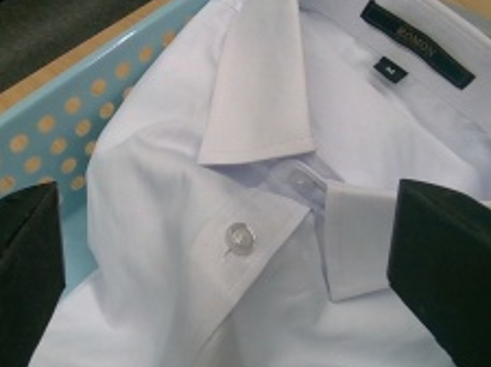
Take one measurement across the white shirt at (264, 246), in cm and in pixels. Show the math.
Real span ~ 18.0 cm
Edges: (98, 140), (451, 366)
Apparent span = sqrt((451 - 98)**2 + (366 - 140)**2) = 419 px
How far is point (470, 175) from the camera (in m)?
0.217
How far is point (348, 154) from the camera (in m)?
0.202
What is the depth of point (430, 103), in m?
0.226
